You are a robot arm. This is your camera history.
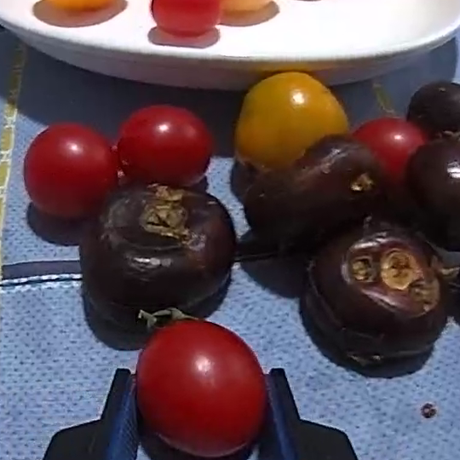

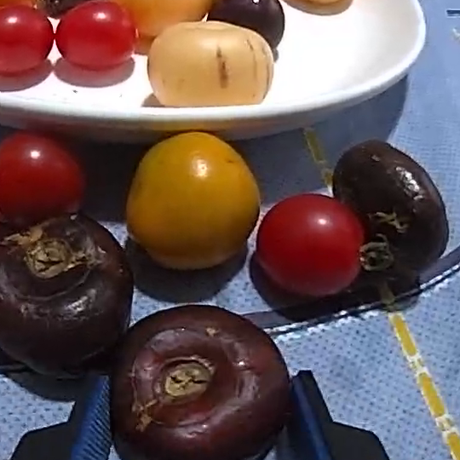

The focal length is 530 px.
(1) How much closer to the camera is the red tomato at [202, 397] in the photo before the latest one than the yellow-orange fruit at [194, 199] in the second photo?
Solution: 2.7 centimeters.
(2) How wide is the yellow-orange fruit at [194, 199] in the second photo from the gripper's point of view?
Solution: 3.5 centimeters.
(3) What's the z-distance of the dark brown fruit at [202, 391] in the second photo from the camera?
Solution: 11.3 centimeters.
